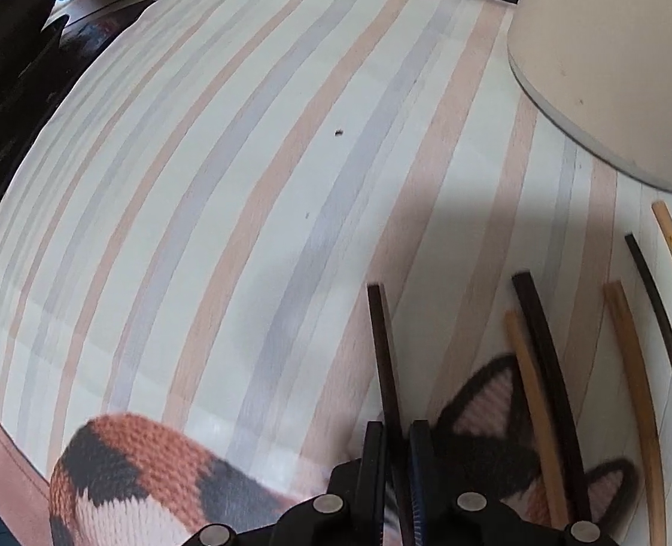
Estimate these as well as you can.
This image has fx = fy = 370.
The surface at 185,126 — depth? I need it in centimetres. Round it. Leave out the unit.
20
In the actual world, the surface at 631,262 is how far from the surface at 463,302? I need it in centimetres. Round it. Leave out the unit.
9
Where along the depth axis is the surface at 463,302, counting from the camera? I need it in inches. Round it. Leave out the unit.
6
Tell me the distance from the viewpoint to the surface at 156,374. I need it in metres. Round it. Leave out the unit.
0.15
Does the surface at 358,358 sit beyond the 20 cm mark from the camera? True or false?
False
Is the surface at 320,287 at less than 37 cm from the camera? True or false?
True
